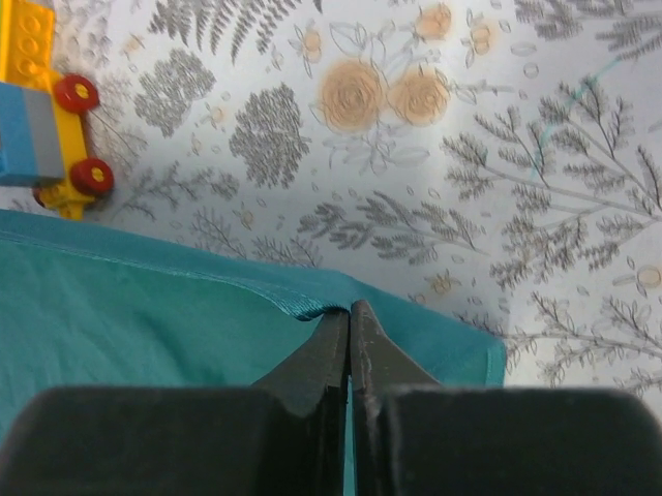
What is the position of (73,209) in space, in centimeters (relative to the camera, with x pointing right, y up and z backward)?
(-19.3, 2.9, -34.4)

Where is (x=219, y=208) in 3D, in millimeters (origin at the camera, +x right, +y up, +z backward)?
(-74, 27, -304)

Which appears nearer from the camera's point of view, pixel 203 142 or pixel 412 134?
pixel 412 134

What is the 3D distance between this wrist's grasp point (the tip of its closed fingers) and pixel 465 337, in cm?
9.8

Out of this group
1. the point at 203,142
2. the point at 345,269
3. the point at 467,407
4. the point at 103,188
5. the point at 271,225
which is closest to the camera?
the point at 467,407

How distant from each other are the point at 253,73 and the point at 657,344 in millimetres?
265

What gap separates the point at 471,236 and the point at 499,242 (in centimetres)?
1.4

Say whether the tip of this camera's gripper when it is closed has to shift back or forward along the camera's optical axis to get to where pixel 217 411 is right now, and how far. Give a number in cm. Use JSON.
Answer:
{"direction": "back", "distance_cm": 11.6}

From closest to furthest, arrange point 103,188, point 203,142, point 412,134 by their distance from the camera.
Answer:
point 412,134 < point 203,142 < point 103,188

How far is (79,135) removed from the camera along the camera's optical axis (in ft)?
1.13

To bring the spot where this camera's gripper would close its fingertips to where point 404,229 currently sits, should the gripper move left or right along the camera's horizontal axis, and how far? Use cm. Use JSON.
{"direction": "right", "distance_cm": 3.4}

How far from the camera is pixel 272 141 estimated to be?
11.08 inches

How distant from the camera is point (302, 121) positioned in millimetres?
271

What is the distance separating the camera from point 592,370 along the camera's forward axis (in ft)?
0.67

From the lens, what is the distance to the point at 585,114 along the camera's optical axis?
0.20 metres

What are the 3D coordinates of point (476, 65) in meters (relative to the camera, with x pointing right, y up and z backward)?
(0.073, 0.092, -0.222)

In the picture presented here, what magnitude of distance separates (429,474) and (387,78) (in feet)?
0.79

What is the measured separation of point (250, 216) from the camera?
29.2 cm

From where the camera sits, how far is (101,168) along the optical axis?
0.34 meters

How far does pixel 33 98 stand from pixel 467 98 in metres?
0.29

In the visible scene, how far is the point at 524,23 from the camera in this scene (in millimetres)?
211

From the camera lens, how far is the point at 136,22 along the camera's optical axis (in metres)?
0.33

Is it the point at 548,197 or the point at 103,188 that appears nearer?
the point at 548,197

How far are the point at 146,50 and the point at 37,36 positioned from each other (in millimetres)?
109

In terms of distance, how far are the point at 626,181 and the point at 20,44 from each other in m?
0.43

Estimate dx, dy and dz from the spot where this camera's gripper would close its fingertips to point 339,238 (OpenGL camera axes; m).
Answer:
(-0.001, 0.026, -0.115)

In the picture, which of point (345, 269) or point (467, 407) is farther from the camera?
point (345, 269)
